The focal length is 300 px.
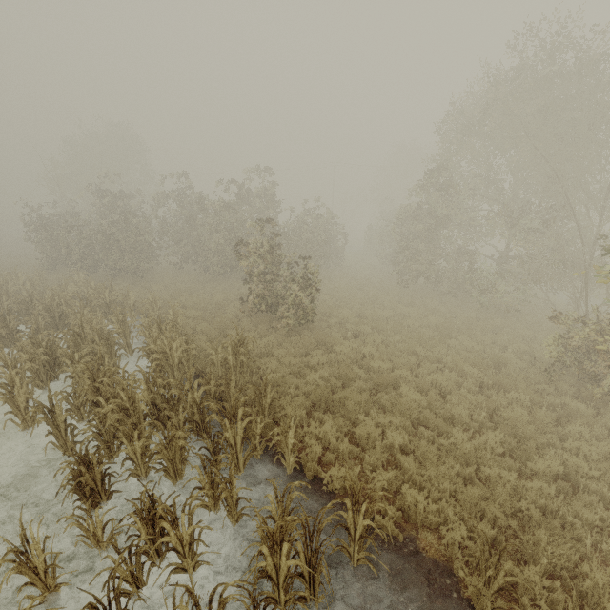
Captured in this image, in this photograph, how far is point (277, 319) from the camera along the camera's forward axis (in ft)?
46.0

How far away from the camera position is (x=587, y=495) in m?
5.46

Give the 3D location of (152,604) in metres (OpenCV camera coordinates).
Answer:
(-2.18, 4.27, 4.35)

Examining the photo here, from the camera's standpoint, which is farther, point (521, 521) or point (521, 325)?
point (521, 325)

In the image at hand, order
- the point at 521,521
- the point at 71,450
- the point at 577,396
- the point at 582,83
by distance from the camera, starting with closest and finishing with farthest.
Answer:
the point at 521,521 → the point at 71,450 → the point at 577,396 → the point at 582,83

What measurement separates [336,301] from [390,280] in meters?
5.66

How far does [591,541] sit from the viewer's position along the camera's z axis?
468cm

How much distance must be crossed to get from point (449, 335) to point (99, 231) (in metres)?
21.9

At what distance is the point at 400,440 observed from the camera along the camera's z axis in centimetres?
657

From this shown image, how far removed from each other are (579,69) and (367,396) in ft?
49.9

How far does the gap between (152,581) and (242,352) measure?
503 centimetres

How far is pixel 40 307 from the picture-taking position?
12.7 m

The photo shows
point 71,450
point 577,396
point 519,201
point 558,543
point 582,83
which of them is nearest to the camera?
point 558,543

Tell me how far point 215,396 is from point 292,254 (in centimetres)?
717

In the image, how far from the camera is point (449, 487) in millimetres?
5625

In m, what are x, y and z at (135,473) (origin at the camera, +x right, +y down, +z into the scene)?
(-3.31, 3.29, 5.96)

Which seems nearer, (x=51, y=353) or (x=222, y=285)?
(x=51, y=353)

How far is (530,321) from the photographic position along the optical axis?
14.2 metres

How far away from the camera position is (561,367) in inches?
389

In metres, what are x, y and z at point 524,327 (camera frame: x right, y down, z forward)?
(9.79, 1.00, 13.59)

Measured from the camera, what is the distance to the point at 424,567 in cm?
464

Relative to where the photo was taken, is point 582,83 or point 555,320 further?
point 582,83
